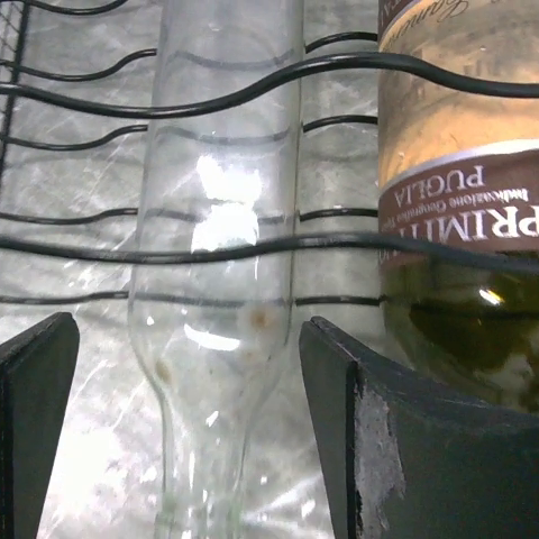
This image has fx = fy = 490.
Which edge of the dark wine bottle at [518, 176], right or left as the camera sees it, should a person grab to hold it at the end farthest from the gripper?
=> right
If the picture stays fixed, which way must the frame move to put the dark wine bottle at [518, 176] in the centre, left or right?
=> right
